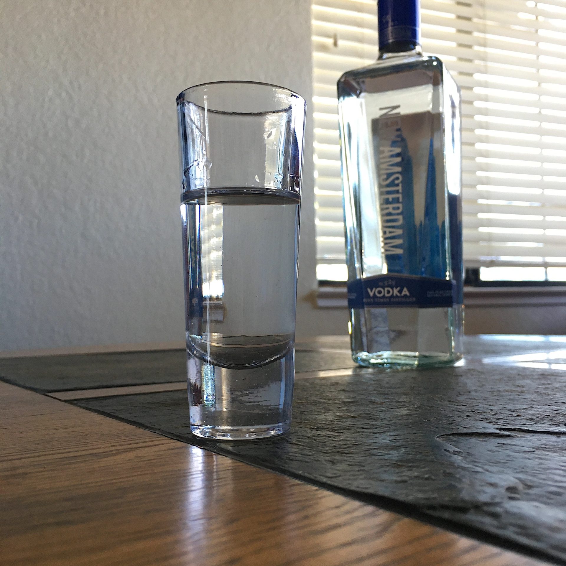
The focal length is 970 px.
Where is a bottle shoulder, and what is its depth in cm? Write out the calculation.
Location: (396, 69)
Endpoints: (340, 77), (444, 65)
Size in the image = √((444 - 340)² + (77 - 65)²) = 105 px
Actual size ≈ 6.2 cm
Distance = focal length · actual size / size in the image = 970 · 6.2 / 105 = 57.3 cm
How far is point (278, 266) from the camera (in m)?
0.356
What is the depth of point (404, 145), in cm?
56.1
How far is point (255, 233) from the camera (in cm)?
35.4
